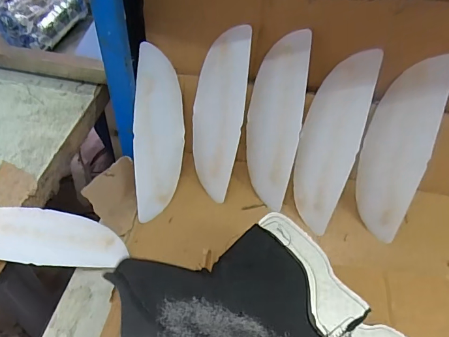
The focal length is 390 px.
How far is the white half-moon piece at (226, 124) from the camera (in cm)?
49.2
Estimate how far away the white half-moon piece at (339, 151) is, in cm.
47.1
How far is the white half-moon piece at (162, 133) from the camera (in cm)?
50.7
